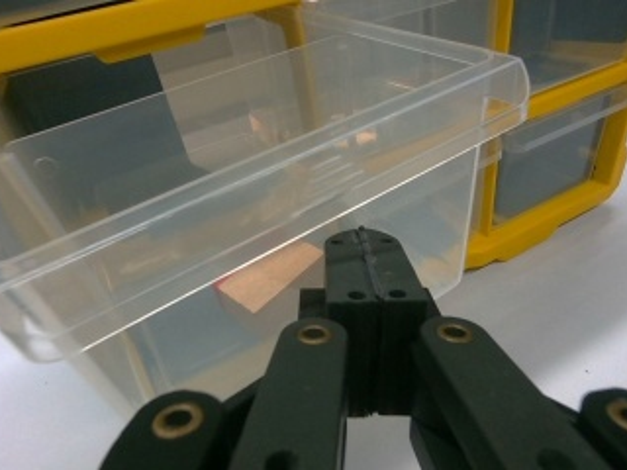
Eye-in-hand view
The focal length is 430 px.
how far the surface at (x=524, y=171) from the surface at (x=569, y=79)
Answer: Approximately 6.5 cm.
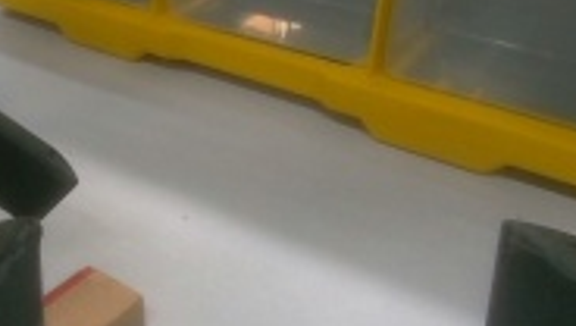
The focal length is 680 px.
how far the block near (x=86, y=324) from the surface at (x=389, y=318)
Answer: Approximately 9.5 cm.
